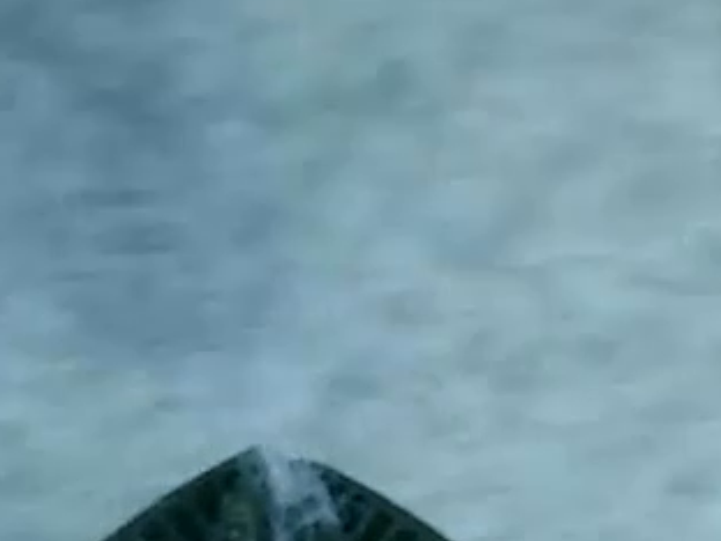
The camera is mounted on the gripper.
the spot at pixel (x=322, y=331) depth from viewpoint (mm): 141
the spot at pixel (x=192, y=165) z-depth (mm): 134
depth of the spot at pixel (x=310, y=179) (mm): 135
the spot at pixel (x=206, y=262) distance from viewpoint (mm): 138
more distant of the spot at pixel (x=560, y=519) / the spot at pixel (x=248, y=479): spot at pixel (x=560, y=519)
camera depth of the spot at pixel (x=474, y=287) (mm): 140
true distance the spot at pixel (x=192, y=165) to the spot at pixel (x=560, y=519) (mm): 73
